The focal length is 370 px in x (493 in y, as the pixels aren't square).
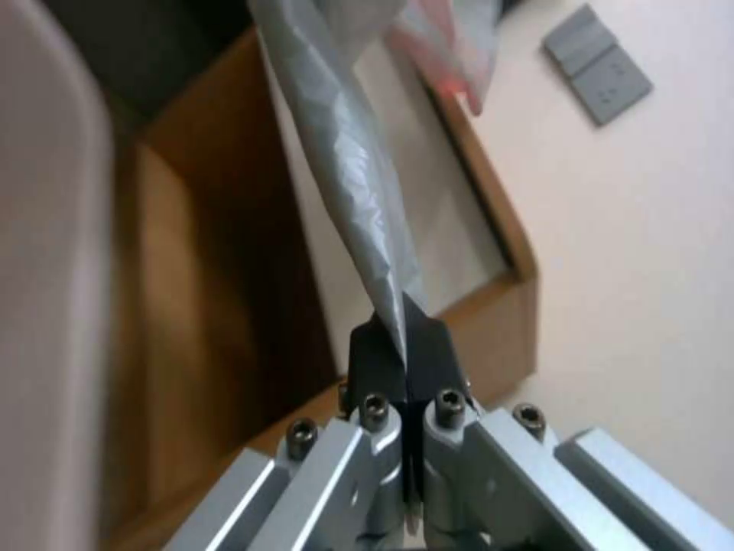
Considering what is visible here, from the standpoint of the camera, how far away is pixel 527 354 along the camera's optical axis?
1.443ft

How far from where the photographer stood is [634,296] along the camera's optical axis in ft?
1.691

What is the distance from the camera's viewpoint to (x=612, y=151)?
573mm

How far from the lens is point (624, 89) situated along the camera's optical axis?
0.587m

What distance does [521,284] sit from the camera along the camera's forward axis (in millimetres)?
268

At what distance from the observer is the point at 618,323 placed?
0.515 metres

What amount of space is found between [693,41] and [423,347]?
71.6 cm

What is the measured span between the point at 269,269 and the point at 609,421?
0.586 metres

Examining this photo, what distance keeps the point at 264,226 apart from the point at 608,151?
59.7cm

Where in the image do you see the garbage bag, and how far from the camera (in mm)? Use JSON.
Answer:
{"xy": [343, 168], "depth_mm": 112}

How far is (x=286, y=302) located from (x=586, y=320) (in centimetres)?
50.7

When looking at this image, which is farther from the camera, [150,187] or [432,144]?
[150,187]

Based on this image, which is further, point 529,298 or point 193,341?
point 193,341

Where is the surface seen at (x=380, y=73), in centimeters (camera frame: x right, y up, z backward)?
(1.3, 15.1, -37.0)

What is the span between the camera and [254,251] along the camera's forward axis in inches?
27.51

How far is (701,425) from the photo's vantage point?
1.491 feet

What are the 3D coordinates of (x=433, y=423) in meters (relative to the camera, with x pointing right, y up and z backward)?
(0.017, -0.028, -0.094)

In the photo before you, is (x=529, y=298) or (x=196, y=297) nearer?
(x=529, y=298)
